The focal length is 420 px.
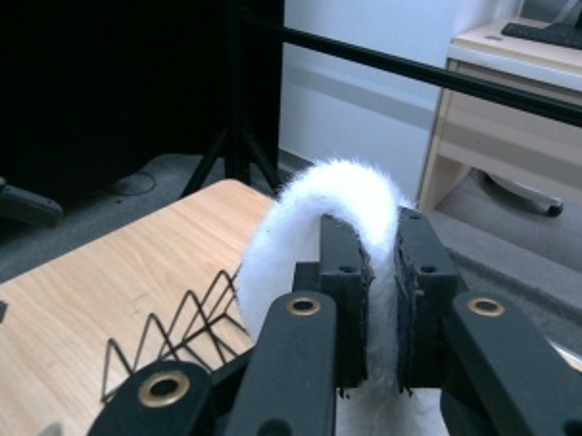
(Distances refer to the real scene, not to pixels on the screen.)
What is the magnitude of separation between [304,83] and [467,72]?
69.6 cm

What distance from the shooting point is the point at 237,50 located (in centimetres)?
151.1

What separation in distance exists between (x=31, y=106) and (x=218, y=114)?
2.475 ft

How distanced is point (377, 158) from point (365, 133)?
4.39 inches

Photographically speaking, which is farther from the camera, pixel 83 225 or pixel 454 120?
pixel 83 225

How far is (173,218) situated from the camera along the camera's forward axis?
704mm

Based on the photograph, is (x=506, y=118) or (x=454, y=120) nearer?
(x=506, y=118)

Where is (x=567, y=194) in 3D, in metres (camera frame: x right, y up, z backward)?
(0.893, 0.074, -1.256)

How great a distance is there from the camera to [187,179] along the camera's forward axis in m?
1.956

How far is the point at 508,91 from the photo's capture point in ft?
3.105

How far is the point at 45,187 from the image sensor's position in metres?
1.557

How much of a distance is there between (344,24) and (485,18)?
500mm

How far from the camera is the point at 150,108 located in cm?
172.7

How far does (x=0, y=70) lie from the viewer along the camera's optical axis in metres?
1.299

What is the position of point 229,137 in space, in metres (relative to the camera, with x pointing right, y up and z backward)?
(-0.242, 0.325, -1.714)

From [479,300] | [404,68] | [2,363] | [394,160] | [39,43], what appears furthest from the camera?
[394,160]

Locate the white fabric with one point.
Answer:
(339,198)

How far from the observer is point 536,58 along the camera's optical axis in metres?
1.133
